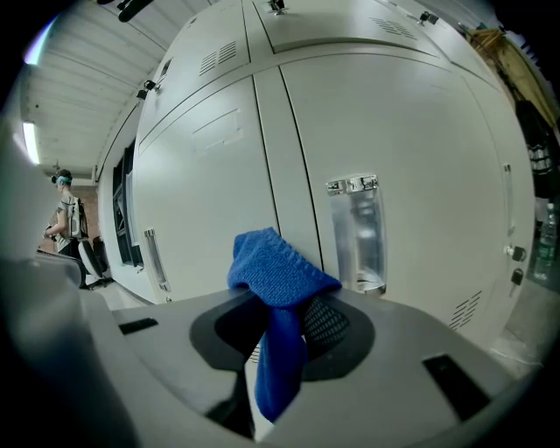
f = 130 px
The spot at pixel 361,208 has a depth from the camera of 9 cm.
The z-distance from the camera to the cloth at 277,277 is 8 cm.
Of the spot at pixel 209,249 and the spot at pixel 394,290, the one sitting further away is the spot at pixel 209,249.
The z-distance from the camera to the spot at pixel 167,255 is 16 cm.
